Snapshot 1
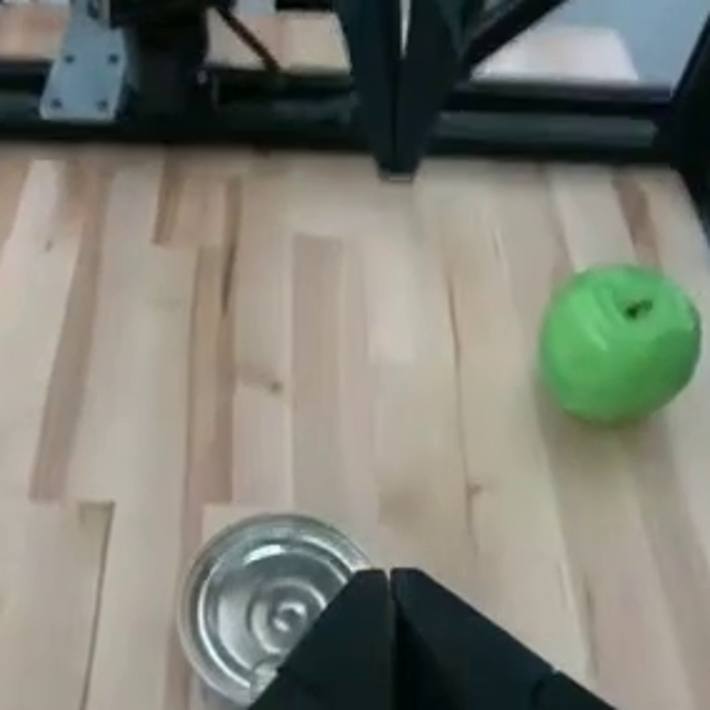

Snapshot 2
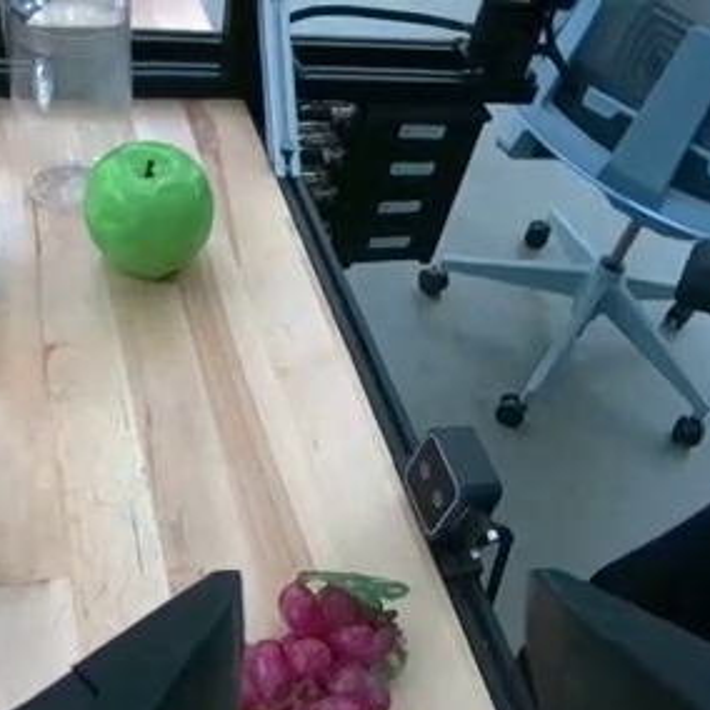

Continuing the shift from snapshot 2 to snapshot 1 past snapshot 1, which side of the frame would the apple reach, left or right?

Right.

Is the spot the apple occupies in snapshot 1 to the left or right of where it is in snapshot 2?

Right.

